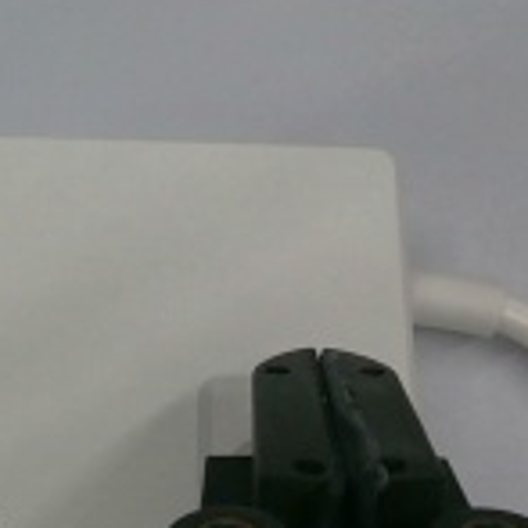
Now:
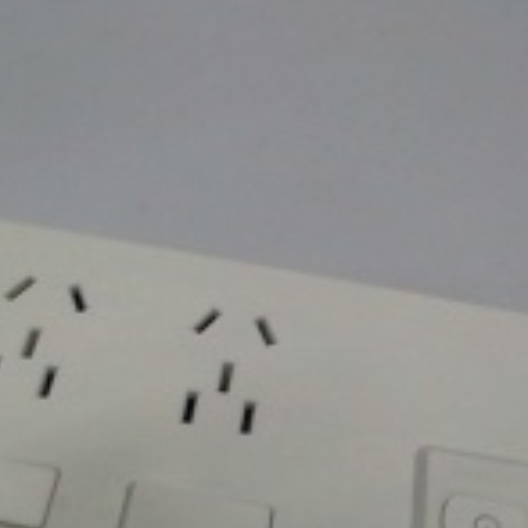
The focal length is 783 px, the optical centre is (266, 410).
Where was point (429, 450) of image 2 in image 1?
[215, 383]
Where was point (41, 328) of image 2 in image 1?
out of view
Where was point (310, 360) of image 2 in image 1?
[41, 273]
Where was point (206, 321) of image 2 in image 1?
out of view
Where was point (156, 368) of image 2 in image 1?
out of view
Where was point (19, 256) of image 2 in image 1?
out of view
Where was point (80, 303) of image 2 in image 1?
out of view
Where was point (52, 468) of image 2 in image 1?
out of view
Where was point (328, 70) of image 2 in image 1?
out of view
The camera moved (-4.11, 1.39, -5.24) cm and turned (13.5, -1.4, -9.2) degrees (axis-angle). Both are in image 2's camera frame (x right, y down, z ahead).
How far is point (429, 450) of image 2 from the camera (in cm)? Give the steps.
Match in image 1: (215, 383)
Lens distortion: small
With the camera's turn undone = (215, 383) rotated by (-13.5, 1.4, 9.2) degrees = (223, 562)
Disparity in x = 223 - 429 = -206 px
Pixels from centre = 223 - 266 = -43 px
Depth = (focal length * move right - pixels from centre * move ahead) / disparity = (783 * (-4.11) - (-43) * (-5.24)) / (-206) = (-3218.13 - 225.32) / (-206) = -3443.45 / (-206) = 16.7 cm
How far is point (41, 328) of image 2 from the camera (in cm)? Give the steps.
Match in image 1: out of view, so can't triangulate
Depth by eye ≈ 17.7 cm
